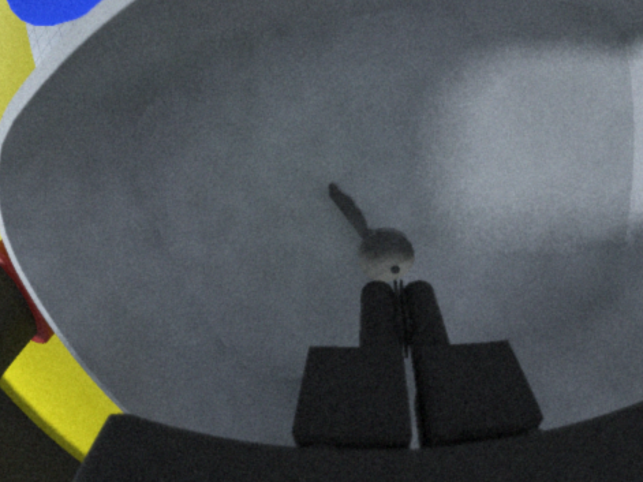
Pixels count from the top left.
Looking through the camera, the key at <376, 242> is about 11.7 cm away.
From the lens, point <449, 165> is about 10.4 cm away.
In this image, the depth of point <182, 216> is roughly 12.7 cm.
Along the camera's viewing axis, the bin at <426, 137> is 10.1 cm out.
